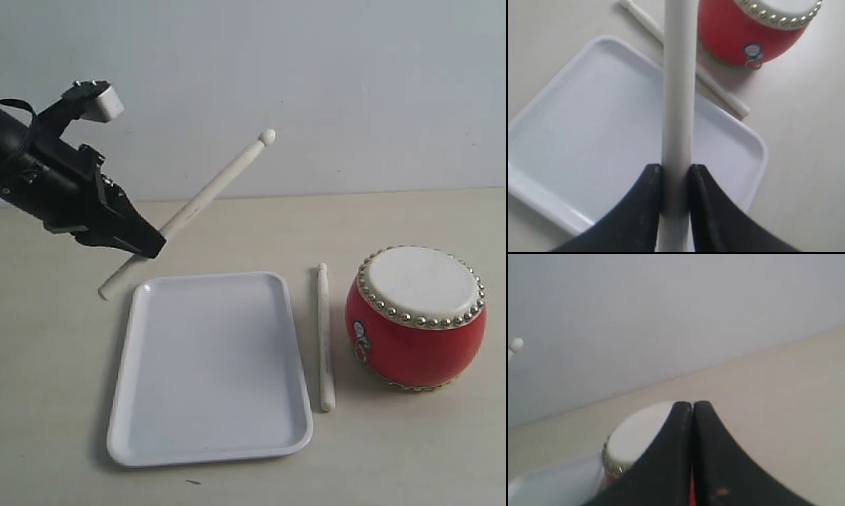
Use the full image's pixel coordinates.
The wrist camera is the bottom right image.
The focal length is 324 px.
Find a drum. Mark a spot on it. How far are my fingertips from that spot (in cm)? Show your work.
Where the fingertips would meet: pixel (693, 426), depth ≈ 12.0 cm
Drum: pixel (634, 443), depth ≈ 34.8 cm
Ahead = object depth - fingertip depth = 34.8 - 12.0 = 22.8 cm
Right of the fingertips ≈ -6.0 cm
Down from the fingertips ≈ 8.2 cm
Total distance = √(ahead² + right² + down²) = √(22.8² + (-6.0)² + 8.2²) = 25.0 cm
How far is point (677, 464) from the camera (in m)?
0.08
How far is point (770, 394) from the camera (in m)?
0.54
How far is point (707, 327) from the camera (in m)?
0.68
